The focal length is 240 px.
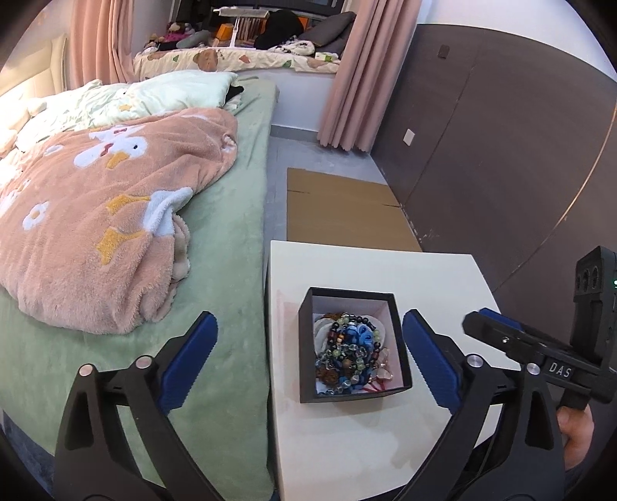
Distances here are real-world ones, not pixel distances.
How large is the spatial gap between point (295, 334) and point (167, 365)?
214 mm

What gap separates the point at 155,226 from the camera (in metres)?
0.250

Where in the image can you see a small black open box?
(399,339)

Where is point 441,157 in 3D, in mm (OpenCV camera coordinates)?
(668, -447, 992)

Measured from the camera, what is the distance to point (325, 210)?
1.177 meters

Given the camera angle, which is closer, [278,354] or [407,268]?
[278,354]

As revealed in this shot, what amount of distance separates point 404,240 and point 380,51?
1.204 meters

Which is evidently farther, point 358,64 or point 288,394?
point 358,64

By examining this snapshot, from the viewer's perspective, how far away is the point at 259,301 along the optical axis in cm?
29.7

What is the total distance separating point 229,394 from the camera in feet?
0.675

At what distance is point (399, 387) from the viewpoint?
0.623ft

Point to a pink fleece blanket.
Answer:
(96, 231)

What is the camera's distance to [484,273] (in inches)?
28.63

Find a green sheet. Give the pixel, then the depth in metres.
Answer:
[223,270], 0.308 metres

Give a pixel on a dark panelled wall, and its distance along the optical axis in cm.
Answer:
(501, 154), 63.2 cm

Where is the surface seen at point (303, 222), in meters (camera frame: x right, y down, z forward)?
(-0.023, -0.114, 1.082)

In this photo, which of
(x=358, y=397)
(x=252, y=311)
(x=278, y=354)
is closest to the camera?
(x=358, y=397)

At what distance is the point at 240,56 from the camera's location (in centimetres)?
115.2

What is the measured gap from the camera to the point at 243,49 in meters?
1.137

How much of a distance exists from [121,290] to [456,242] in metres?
1.114

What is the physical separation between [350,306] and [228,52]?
5.609 feet

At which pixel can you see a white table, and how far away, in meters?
(366, 443), 0.189 meters
